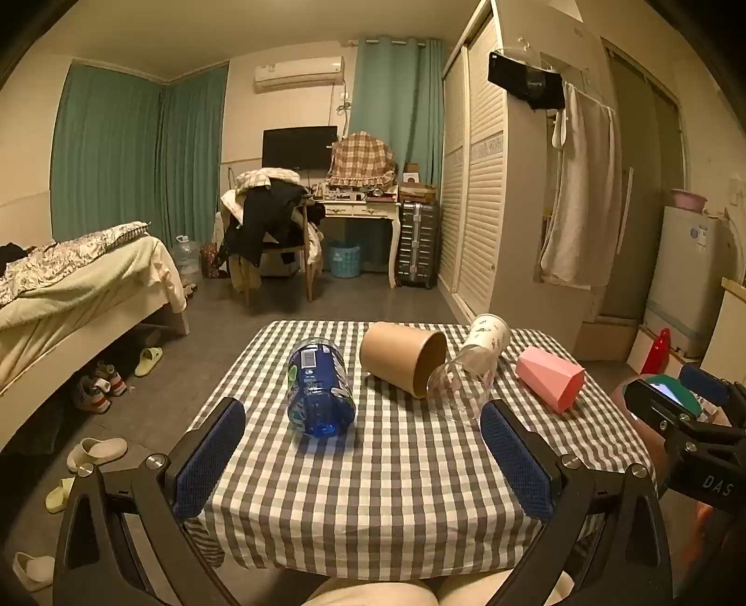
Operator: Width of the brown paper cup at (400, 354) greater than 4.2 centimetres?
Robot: Yep.
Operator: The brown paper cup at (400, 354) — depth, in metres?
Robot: 0.329 metres.
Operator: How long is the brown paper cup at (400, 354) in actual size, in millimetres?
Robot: 102 millimetres.
